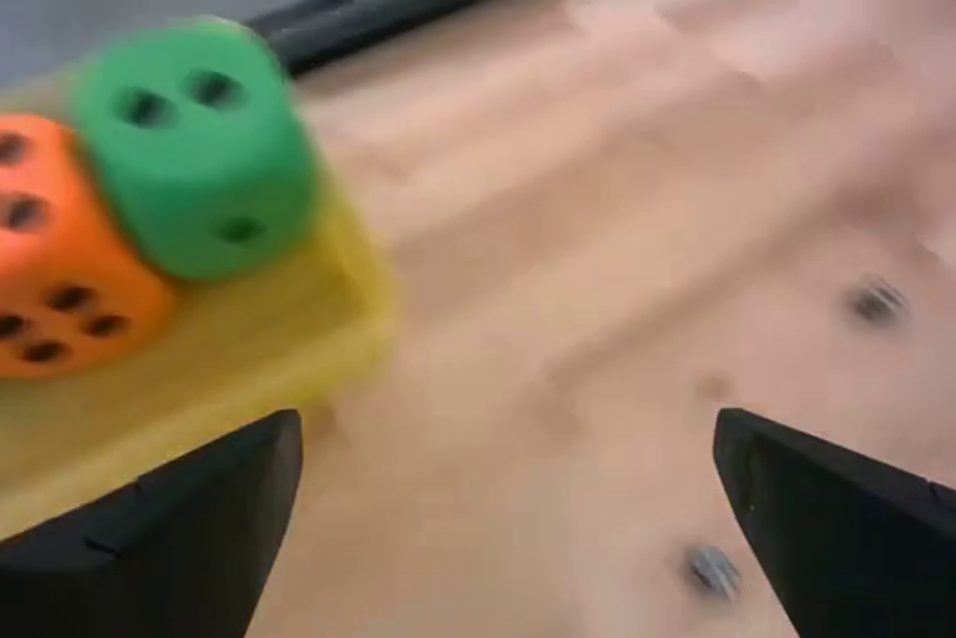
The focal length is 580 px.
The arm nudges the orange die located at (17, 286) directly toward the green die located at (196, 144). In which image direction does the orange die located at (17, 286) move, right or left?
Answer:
right
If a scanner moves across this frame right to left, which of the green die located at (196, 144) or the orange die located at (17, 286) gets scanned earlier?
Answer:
the green die
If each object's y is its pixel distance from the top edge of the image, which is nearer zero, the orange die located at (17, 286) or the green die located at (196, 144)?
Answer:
the green die
